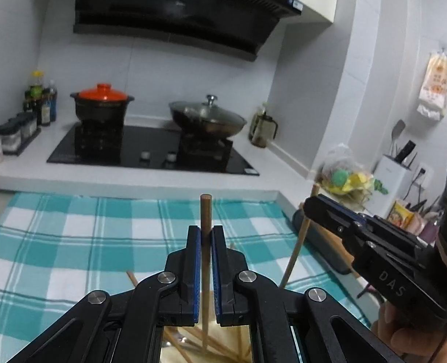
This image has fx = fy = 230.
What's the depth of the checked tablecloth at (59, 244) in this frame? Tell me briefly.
It's roughly 38.3 centimetres from the lens.
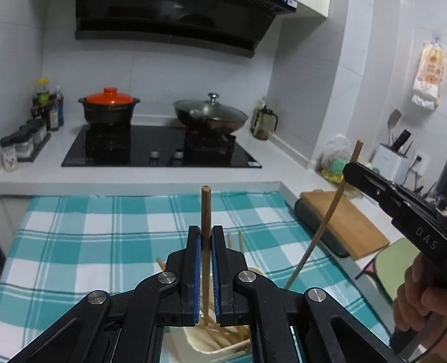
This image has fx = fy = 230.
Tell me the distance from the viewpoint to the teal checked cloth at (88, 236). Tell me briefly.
Roughly 47.0 centimetres from the viewpoint.
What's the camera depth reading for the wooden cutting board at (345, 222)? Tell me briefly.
It's roughly 63.8 centimetres from the lens.
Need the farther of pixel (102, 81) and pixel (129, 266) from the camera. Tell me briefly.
I'd go with pixel (102, 81).
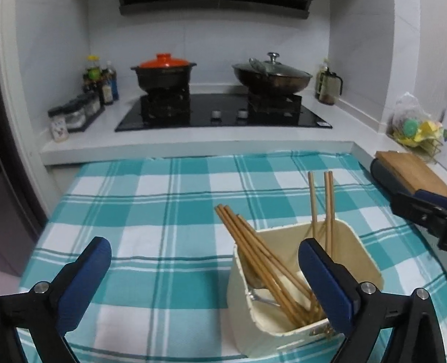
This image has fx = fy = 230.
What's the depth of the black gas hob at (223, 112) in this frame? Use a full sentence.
The camera is 78.1 centimetres from the black gas hob at (223, 112).
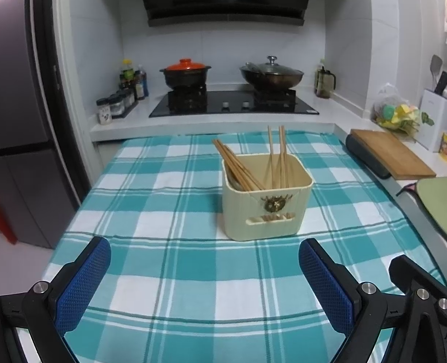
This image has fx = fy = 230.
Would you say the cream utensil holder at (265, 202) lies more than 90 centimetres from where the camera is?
no
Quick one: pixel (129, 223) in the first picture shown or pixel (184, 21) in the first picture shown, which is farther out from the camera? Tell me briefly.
That would be pixel (184, 21) in the first picture shown.
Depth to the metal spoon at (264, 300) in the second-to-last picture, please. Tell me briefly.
Roughly 29.9 centimetres from the viewpoint.
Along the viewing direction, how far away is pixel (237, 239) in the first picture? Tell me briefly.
Looks like 58.5 centimetres.
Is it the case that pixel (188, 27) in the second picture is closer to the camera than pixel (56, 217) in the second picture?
no
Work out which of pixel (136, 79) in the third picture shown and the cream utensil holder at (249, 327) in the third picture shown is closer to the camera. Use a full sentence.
It looks like the cream utensil holder at (249, 327) in the third picture shown is nearer.
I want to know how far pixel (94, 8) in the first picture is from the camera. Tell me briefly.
It's roughly 57.7 centimetres from the lens.
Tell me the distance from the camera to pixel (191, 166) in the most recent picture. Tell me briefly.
66.6 centimetres or so.
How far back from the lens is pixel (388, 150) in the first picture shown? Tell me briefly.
82.7 centimetres, roughly.
